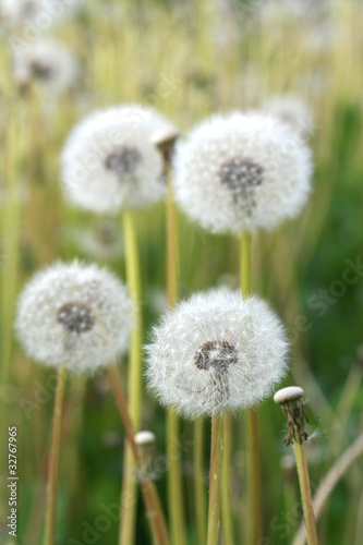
> will need to grip the fluffy white sphere seen at (216, 353), how wide is it
My estimate is 42 millimeters.
> Looking at the picture, what's the actual width of the seed head center seen at (241, 174)?
About 14 millimeters, judging by the image.
> Estimate the true distance between the seed head center seen at (241, 174) and the fluffy white sphere seen at (216, 353).
approx 110 millimeters
> How far is the dried seed head seen at (293, 413) from me, looking through this camera?
About 262 millimeters.
> How far does the dried seed head seen at (293, 413) extend at its longest?
I'd guess 16 millimeters.
